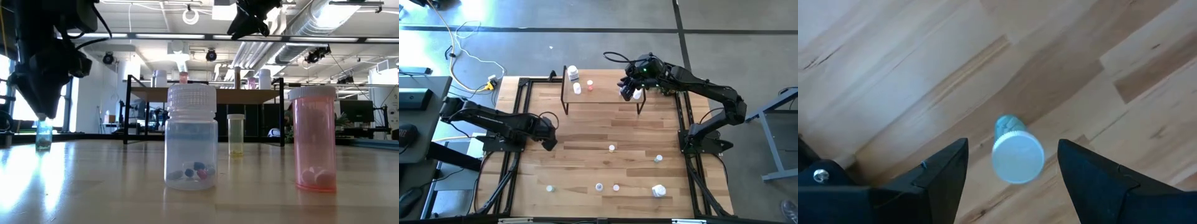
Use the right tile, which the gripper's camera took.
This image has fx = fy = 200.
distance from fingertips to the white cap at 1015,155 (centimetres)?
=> Around 1.2 cm.
